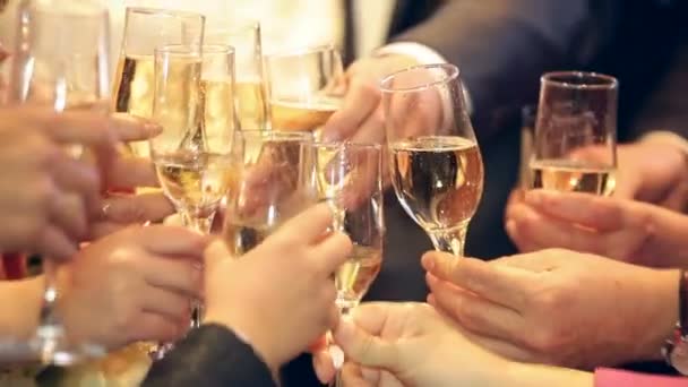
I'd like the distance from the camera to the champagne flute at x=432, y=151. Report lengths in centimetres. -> 99.5 centimetres.
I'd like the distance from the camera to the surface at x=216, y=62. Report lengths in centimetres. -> 103.0 centimetres.
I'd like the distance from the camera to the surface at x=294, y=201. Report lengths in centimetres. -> 94.1 centimetres.
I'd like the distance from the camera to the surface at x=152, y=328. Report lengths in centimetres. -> 95.5 centimetres.
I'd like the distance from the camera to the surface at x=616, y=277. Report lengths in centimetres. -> 106.1 centimetres.
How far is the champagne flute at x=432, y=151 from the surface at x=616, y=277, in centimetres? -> 16.3 centimetres.
